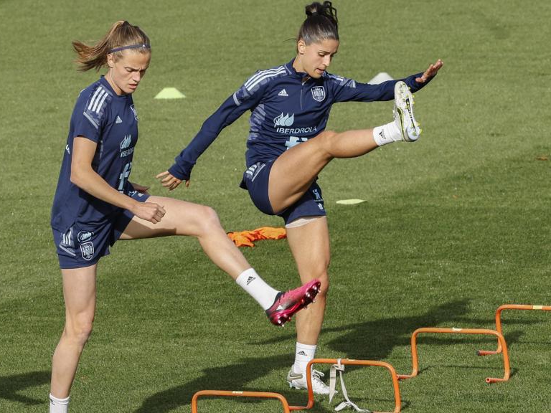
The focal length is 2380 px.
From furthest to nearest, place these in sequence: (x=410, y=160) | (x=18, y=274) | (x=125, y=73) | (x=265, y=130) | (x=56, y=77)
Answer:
(x=56, y=77) → (x=410, y=160) → (x=18, y=274) → (x=265, y=130) → (x=125, y=73)

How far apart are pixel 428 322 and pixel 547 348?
79.5 inches

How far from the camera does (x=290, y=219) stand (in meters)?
16.7

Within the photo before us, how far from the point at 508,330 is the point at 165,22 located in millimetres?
32040

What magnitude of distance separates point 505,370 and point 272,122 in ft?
7.79

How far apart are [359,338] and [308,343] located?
96.4 inches

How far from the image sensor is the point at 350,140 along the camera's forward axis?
1465 centimetres

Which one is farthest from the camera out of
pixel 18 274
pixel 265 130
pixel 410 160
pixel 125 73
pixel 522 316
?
pixel 410 160

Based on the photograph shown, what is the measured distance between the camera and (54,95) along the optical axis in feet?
135

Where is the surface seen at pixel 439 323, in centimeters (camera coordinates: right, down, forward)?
(137, 98, 1987)

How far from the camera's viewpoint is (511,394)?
15.7 m

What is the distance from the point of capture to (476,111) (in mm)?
36528

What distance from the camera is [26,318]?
20893 mm

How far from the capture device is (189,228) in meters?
14.1

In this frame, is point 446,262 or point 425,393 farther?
point 446,262

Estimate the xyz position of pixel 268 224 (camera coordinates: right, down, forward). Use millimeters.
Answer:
(-77, 199, 26969)

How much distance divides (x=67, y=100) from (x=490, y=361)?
23591 millimetres

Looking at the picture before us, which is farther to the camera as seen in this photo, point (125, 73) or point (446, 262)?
point (446, 262)

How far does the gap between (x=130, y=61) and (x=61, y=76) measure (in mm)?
30398

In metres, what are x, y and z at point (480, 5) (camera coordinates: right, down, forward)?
(4.27, -4.19, 49.68)

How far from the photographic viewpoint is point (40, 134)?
36003 mm

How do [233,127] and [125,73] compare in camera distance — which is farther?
[233,127]

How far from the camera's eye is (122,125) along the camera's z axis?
13.8 meters
